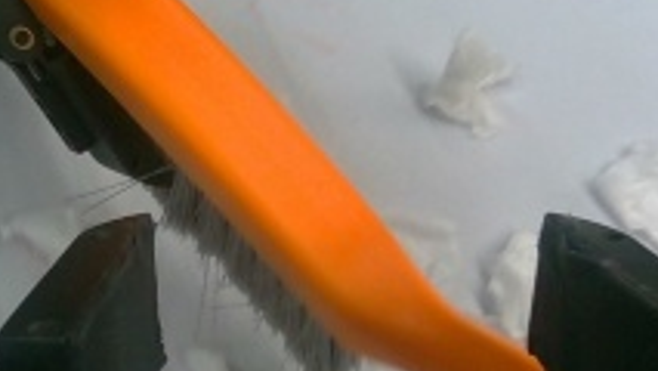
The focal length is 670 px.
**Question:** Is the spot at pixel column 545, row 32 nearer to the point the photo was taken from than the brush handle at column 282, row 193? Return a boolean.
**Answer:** False

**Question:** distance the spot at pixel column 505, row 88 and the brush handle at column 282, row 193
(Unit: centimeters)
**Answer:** 20.9cm

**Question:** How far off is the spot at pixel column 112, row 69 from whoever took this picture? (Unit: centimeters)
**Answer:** 10.3cm

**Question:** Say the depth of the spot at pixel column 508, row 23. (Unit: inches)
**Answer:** 12.9in

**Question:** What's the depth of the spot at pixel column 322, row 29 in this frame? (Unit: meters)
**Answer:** 0.302m

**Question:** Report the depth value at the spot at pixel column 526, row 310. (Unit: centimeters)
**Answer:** 24.1cm

